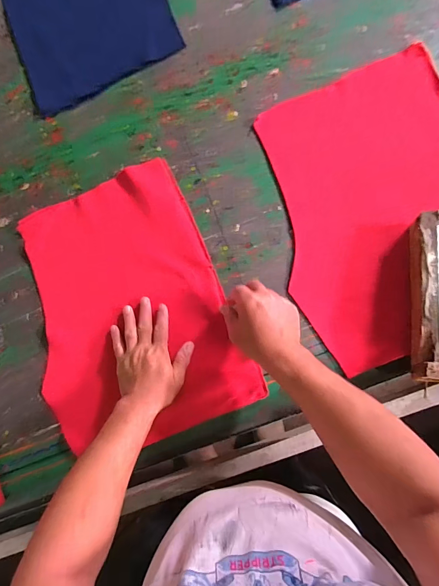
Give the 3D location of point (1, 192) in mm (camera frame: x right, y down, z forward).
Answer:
(-432, -188, 659)

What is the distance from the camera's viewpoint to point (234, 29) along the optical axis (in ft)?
2.40

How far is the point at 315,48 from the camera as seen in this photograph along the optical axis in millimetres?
703

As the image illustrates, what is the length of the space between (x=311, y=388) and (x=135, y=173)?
49.3cm

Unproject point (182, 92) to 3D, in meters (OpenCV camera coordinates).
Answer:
(-0.077, -0.359, 0.698)

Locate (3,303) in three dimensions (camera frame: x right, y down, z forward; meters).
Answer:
(-0.411, 0.027, 0.599)

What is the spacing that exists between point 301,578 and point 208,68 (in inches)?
31.64

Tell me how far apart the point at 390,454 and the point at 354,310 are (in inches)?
9.95

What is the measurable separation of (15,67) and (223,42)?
0.43m

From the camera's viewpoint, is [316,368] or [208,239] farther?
[208,239]

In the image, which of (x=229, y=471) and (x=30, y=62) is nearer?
(x=229, y=471)

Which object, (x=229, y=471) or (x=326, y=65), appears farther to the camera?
(x=326, y=65)

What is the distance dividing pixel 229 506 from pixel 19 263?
55.8cm

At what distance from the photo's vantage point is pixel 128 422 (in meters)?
0.44

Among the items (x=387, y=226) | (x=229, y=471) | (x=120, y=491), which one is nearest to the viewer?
(x=120, y=491)

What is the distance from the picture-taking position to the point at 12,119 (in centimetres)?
70.5

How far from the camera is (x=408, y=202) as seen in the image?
2.020ft

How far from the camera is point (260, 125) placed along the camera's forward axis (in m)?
0.67

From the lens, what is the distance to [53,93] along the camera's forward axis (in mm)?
717

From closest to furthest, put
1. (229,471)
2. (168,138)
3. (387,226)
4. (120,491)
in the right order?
(120,491) < (229,471) < (387,226) < (168,138)

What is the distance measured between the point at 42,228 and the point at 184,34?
1.523 feet

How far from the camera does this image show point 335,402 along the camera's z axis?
0.41 meters

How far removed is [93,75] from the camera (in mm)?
722
